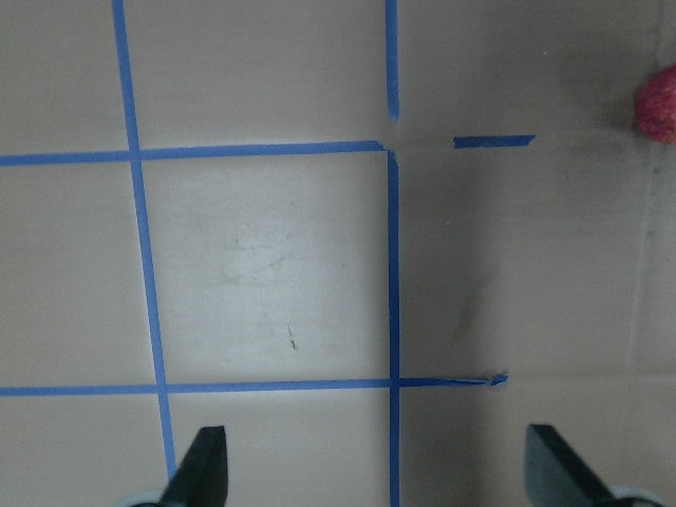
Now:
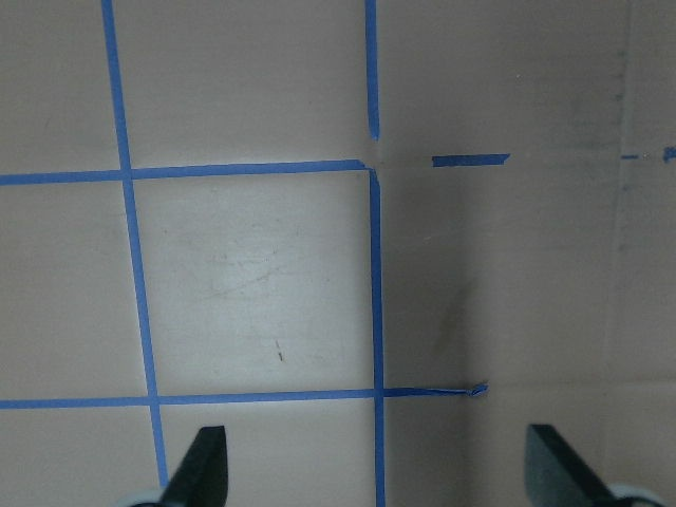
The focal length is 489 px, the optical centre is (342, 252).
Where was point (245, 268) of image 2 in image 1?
[257, 253]
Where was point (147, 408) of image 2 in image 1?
[155, 396]
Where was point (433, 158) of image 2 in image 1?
[455, 140]
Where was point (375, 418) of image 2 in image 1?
[390, 409]
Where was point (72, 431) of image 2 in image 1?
[79, 419]
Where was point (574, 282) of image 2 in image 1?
[599, 270]
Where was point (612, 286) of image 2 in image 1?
[639, 275]
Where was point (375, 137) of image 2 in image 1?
[394, 117]
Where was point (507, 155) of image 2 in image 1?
[532, 136]
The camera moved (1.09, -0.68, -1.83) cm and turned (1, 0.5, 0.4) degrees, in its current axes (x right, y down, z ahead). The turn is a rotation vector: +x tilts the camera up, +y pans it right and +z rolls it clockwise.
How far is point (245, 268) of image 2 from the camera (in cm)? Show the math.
In image 1: (257, 253)
Lens distortion: small
Without the rotation = (257, 253) rotated by (-1, -0.5, -0.4) degrees = (253, 262)
Disparity in x = 253 - 245 = 8 px, too small to triangulate
Depth by eye ≈ 49.3 cm
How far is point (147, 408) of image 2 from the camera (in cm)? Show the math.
In image 1: (155, 396)
Lens distortion: small
Without the rotation = (155, 396) rotated by (-1, -0.5, -0.4) degrees = (150, 407)
Disparity in x = 150 - 147 = 3 px, too small to triangulate
Depth by eye ≈ 52.5 cm
